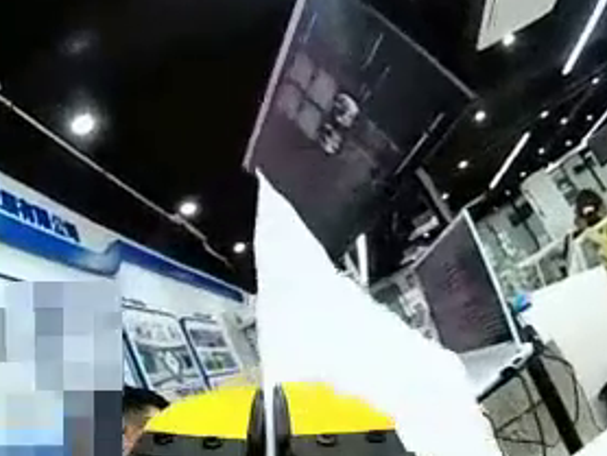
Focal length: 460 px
> Which one is more distant from the lens: the spot at (468, 38) or the spot at (219, 317)?
The spot at (219, 317).
> So how far away from us is the spot at (394, 164) in this picture in m?
0.82 meters.
> Estimate the camera's range to the spot at (5, 193). Answer in m.
2.14 meters.
> Is the spot at (568, 9) in front of the spot at (5, 267), as seen from the camera? Write 1 for yes and 0 for no.
0
> what is distance of the spot at (66, 258) to the camera
Answer in m.
2.49 meters.
